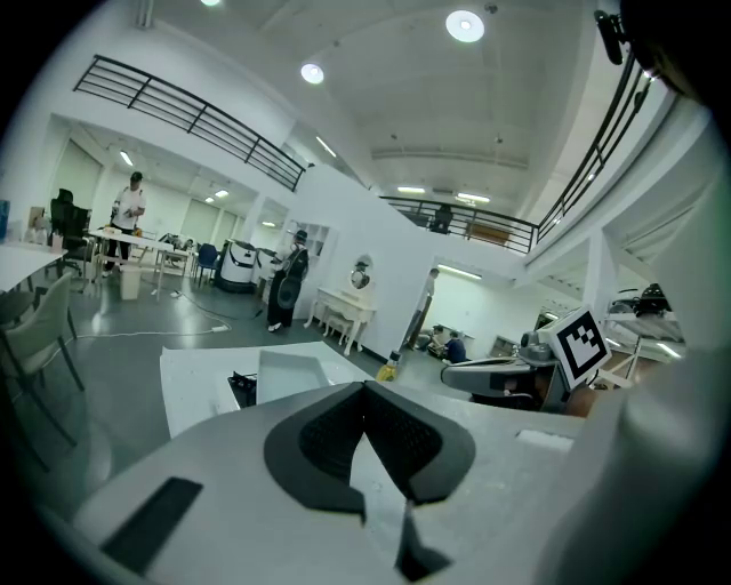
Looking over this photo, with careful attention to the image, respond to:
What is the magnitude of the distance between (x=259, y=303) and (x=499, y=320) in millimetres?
5148

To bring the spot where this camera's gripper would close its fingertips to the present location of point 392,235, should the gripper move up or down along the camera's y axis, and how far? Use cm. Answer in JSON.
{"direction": "up", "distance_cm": 96.0}

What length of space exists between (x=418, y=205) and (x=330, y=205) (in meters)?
2.02

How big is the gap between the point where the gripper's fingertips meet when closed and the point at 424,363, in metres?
3.28

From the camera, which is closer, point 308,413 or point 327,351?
point 308,413

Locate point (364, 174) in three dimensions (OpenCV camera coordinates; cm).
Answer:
(-3.5, -358.4, 453.4)

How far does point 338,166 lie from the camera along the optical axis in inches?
171.97

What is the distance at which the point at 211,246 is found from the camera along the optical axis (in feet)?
8.47

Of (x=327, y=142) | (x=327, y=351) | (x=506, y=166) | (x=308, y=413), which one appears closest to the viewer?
(x=308, y=413)

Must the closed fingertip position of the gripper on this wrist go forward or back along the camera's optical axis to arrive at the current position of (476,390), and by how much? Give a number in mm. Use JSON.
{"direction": "forward", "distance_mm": 46}

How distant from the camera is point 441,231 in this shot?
11.501ft

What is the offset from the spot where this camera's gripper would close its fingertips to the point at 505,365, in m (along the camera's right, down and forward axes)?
(0.151, 0.027, 0.048)

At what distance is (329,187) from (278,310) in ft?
8.66

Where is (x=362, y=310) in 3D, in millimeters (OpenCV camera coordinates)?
(-50, 224, 2469)

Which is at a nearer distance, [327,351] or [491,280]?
[327,351]

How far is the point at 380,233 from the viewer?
8.622 feet

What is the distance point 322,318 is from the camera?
9.526 feet

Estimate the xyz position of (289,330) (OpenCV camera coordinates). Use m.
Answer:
(-1.144, 0.541, 2.437)

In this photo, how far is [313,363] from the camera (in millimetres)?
444

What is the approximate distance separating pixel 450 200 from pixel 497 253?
210.1 centimetres

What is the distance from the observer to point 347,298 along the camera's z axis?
2615 mm

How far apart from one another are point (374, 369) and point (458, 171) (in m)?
4.78

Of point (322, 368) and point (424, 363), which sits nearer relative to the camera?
point (322, 368)

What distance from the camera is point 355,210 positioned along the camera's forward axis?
2827 millimetres

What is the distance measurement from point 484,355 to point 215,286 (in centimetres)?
601.3

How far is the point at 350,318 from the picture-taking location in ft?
8.29

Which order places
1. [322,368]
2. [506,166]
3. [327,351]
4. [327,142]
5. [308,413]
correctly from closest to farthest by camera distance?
[308,413] < [322,368] < [327,351] < [506,166] < [327,142]
